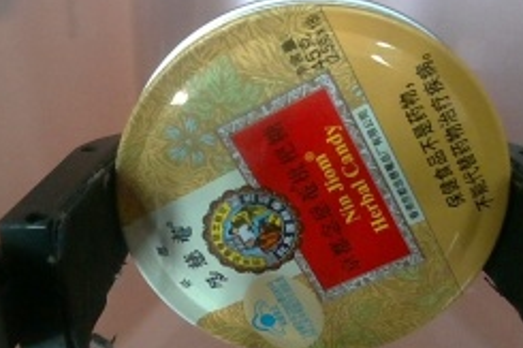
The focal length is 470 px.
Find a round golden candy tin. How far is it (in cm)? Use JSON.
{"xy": [312, 165], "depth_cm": 7.9}
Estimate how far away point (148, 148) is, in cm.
8.0
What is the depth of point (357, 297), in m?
0.09
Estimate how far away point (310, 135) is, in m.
0.08
